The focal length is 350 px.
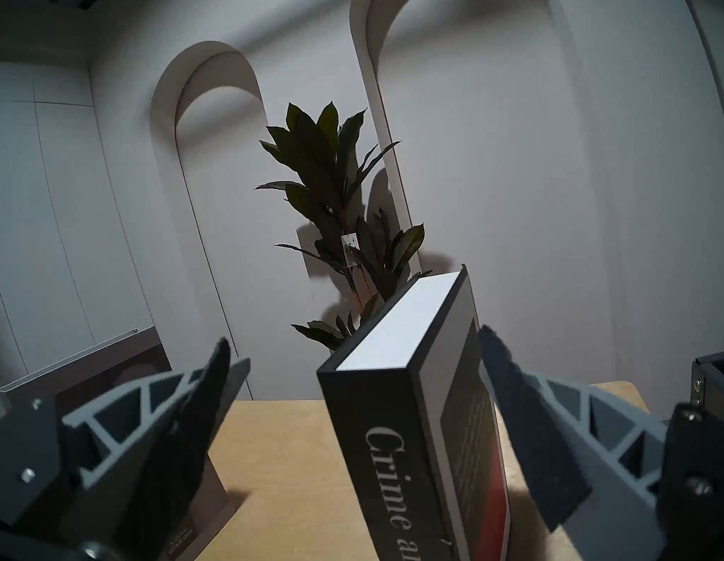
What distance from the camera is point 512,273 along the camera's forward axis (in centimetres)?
149.2

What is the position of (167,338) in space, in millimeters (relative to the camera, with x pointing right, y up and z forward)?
(-1241, -373, 2118)

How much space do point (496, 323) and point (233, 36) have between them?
72.79 inches

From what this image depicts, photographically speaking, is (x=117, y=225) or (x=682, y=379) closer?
(x=682, y=379)

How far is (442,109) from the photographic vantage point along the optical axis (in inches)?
56.23

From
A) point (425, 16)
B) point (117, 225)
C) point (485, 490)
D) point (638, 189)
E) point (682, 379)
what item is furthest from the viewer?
point (117, 225)

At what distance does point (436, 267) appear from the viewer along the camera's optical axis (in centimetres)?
161.5

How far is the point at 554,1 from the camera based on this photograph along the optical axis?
106.5 centimetres

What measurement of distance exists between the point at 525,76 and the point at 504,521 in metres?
1.543

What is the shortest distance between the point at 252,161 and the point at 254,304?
2.697 ft

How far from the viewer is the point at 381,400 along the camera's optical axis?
0.428 feet

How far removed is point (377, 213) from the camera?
56.55 inches

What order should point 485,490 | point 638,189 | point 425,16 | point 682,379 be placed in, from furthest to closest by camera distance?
1. point 425,16
2. point 682,379
3. point 638,189
4. point 485,490

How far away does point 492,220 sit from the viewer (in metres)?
1.469

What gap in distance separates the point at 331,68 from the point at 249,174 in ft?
2.463

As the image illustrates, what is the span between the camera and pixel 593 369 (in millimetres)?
1448

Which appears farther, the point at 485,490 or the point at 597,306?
the point at 597,306

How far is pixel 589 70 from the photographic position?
3.409 feet

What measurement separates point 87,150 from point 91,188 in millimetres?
246

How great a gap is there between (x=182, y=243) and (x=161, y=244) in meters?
0.135

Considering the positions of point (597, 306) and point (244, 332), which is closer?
point (597, 306)

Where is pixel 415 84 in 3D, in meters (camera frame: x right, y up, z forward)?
(0.238, 0.863, 1.439)

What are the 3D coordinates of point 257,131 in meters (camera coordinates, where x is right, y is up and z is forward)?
(-0.553, 0.787, 1.755)
